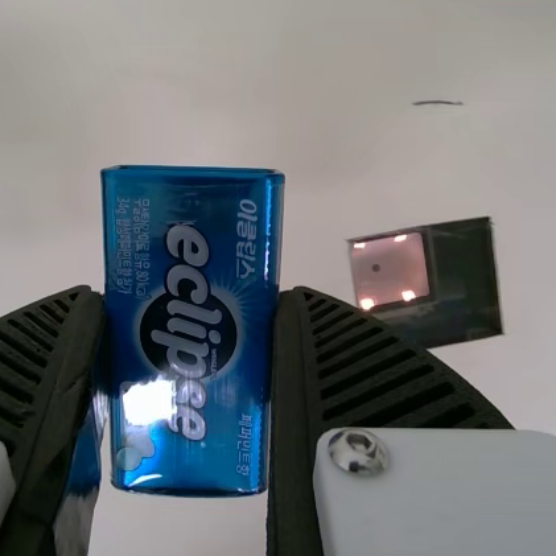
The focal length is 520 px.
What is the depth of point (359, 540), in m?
0.056
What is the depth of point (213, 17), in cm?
22.6
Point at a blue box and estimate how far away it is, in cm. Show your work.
Position in the image: (192, 234)
Endpoints: (186, 493), (193, 167)
Span in pixels = √((193 - 186)² + (493 - 167)²) = 326 px
Physical span ≈ 7.3 cm
Distance = focal length · physical span / span in pixels = 520 · 7.3 / 326 = 11.6 cm
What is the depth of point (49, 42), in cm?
22.4
